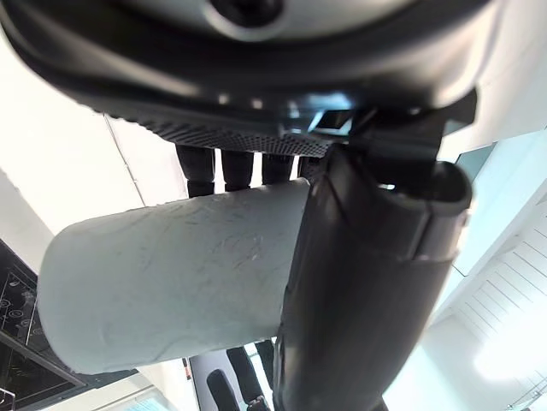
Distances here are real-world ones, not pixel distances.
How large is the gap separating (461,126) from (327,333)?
0.05 metres

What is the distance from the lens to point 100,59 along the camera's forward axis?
4.3cm

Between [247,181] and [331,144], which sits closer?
[331,144]

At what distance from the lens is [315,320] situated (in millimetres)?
62

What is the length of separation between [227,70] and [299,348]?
0.07 metres

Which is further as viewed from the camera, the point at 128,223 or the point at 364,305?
the point at 128,223

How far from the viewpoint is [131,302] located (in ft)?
0.29

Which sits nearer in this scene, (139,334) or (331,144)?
(331,144)

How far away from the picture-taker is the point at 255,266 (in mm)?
89

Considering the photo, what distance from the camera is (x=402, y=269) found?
51 millimetres

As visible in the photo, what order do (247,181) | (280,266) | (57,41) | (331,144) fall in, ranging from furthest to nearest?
(247,181) > (280,266) > (331,144) > (57,41)

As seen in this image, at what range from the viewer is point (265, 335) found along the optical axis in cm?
9.5

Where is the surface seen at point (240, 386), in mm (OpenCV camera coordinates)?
(-24, 94, 141)

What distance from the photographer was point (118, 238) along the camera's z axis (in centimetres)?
9.5

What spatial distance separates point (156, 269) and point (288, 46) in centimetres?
8.0

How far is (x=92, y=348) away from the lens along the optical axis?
0.09m

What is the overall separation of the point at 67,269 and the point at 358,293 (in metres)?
0.10

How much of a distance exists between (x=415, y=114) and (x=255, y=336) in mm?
85

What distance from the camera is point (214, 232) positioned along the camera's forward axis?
9.4 cm

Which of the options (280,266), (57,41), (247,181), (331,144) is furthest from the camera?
(247,181)

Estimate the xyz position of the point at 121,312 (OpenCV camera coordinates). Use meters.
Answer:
(-0.055, 0.033, 0.088)

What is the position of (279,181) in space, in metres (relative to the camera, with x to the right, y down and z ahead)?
(-0.002, -0.015, 0.119)

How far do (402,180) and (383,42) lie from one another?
0.03 metres
